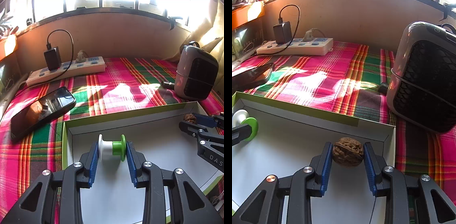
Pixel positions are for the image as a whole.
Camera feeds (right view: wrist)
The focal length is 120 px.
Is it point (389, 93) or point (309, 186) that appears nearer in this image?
point (309, 186)

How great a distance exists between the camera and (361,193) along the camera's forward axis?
10.4cm

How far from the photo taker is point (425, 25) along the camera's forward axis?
0.080 meters

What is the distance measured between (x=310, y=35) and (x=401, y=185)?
1.221 ft

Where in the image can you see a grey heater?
[438, 78]

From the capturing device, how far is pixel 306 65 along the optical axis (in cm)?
25.2

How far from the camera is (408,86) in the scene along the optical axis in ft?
0.405

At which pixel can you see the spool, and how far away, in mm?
[244,121], 118 mm

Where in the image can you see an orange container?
(240, 17)

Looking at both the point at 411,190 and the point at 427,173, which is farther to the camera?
the point at 427,173

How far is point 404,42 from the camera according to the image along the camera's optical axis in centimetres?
10.8

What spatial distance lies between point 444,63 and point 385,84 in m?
0.121

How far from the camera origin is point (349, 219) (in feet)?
0.281

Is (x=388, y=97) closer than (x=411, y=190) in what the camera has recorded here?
No

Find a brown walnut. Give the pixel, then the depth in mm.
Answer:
(347, 152), 101 mm

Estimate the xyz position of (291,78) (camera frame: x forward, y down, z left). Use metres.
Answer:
(0.219, -0.066, 0.101)

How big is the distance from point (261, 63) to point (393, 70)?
34.1 centimetres

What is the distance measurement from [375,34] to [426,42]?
0.310 m

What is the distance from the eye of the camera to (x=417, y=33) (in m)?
0.086

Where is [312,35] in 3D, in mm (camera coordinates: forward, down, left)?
(308, -226, 93)

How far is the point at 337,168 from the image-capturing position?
4.76 inches
